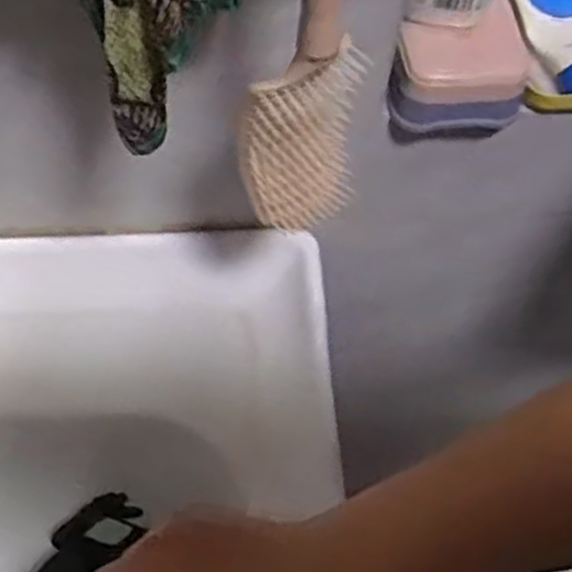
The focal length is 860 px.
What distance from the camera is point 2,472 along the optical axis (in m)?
0.691

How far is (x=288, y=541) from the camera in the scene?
1.420 feet

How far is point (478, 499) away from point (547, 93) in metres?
0.304

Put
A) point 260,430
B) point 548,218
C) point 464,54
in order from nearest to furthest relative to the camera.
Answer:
point 464,54 < point 260,430 < point 548,218

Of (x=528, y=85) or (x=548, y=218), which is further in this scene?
(x=548, y=218)

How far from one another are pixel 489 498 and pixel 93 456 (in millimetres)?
367

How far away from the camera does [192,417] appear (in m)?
0.673

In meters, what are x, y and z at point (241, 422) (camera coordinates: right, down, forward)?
(-0.035, 0.105, 0.671)

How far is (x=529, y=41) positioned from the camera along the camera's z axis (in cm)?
60.6

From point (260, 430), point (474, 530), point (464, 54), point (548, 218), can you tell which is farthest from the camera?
point (548, 218)

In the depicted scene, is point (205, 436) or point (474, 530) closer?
point (474, 530)

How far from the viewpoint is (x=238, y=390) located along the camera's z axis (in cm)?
68.1

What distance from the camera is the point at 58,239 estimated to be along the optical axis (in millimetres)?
690

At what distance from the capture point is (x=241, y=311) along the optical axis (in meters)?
0.695

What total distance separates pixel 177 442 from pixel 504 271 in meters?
0.342

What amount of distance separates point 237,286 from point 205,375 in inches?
2.98

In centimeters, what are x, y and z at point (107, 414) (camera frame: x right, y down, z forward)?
(-14.1, 10.1, 66.9)

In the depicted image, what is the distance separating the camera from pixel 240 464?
666mm

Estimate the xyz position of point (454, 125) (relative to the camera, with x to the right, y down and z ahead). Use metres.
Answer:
(0.113, -0.110, 0.605)

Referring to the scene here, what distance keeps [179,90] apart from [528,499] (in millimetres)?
322

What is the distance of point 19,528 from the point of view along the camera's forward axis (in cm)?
69.9

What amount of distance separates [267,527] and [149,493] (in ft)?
0.923

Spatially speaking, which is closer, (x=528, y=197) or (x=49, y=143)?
(x=49, y=143)
